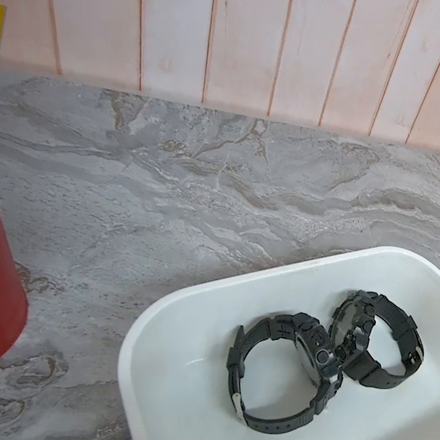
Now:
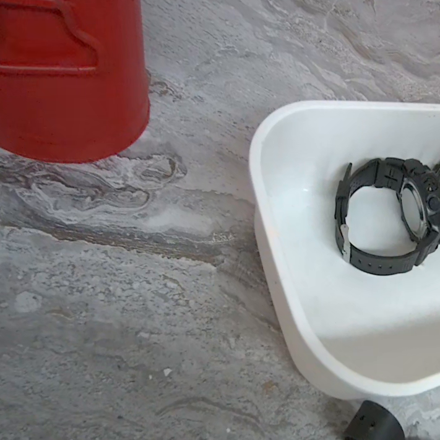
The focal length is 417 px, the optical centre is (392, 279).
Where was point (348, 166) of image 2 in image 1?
[239, 329]
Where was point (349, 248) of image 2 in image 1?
[243, 416]
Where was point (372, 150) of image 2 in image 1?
[263, 308]
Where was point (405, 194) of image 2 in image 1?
[300, 346]
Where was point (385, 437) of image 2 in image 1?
out of view
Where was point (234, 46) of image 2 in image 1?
[121, 224]
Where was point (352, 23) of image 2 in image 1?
[244, 175]
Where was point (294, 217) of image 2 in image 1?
[186, 391]
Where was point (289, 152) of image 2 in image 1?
[171, 335]
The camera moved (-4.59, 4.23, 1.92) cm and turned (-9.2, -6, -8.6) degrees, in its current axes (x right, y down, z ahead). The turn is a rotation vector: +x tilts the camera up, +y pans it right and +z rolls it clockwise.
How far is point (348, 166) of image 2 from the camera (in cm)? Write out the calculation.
Match in image 1: (239, 329)
Lens distortion: small, but non-square pixels can throw off triangulation
Depth ≈ 28.1 cm
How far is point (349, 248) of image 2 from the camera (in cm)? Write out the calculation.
Match in image 1: (243, 416)
Lens distortion: small, but non-square pixels can throw off triangulation
Depth ≈ 26.1 cm
